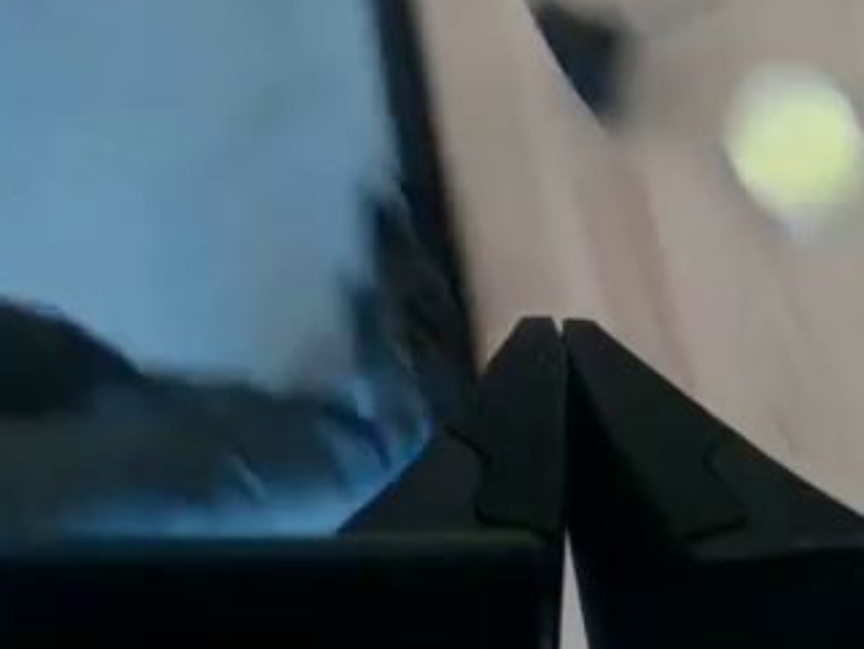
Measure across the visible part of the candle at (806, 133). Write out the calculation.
True size ≈ 4.7 cm
Opposite edges: (742, 181), (848, 103)
Apparent size = √((848 - 742)² + (181 - 103)²) = 132 px
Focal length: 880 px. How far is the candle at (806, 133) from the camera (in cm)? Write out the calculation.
Depth = focal length · true size / apparent size = 880 · 4.7 / 132 = 31.3 cm
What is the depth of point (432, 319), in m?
0.391
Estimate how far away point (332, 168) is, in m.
1.508
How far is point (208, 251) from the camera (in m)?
1.605
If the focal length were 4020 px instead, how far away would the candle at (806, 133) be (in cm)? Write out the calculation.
Depth = focal length · true size / apparent size = 4020 · 4.7 / 132 = 143.1 cm
